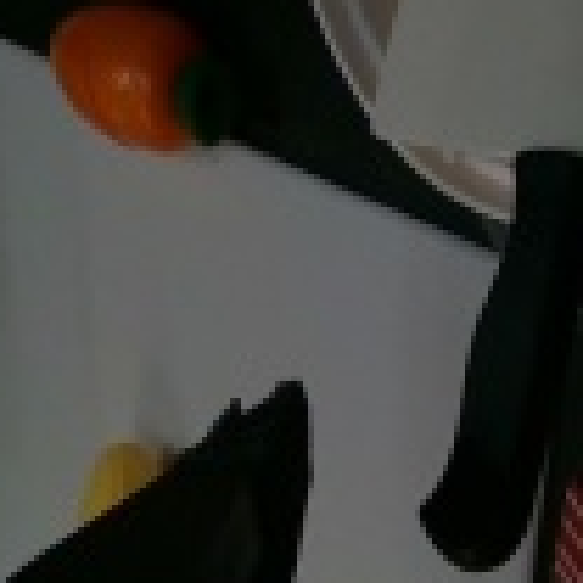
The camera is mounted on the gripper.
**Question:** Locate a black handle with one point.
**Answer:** column 540, row 350

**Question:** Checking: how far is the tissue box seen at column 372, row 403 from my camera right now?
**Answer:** No tissue box visible

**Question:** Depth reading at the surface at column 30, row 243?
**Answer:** Approx. 41.3cm

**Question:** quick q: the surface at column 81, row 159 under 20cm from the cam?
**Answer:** No

